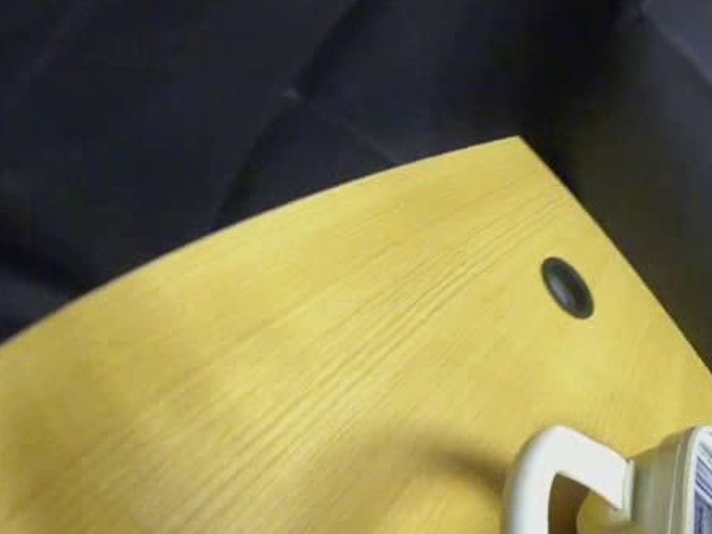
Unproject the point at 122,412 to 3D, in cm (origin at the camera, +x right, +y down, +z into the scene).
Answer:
(-7.7, 4.4, 14.4)

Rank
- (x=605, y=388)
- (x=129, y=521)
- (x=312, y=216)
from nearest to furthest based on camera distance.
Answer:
(x=129, y=521)
(x=312, y=216)
(x=605, y=388)

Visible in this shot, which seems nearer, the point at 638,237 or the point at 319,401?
the point at 319,401

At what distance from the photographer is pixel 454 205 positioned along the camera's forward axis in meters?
0.310

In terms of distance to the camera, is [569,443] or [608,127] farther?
[608,127]

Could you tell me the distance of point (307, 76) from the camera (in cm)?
53.8

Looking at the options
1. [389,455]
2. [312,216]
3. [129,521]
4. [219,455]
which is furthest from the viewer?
[312,216]

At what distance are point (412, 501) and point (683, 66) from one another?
420 millimetres

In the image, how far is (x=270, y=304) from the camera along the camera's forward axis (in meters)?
0.197

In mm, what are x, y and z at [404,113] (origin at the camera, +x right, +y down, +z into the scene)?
(37, -180, 509)

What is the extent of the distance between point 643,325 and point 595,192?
0.149 metres

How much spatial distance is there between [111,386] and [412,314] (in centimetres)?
13.7

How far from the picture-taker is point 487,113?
18.30 inches

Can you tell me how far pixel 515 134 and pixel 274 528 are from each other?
1.407 feet

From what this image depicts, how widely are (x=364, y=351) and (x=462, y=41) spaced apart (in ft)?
1.252

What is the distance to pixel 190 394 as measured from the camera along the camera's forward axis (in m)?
0.159

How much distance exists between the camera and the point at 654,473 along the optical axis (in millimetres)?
156

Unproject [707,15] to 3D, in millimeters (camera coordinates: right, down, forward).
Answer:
(251, -268, 310)

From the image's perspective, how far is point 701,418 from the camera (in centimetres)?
33.0

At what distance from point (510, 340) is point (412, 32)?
37.5 centimetres

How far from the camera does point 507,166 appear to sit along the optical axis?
1.280ft

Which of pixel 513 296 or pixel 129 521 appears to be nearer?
pixel 129 521

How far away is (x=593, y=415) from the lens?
255mm
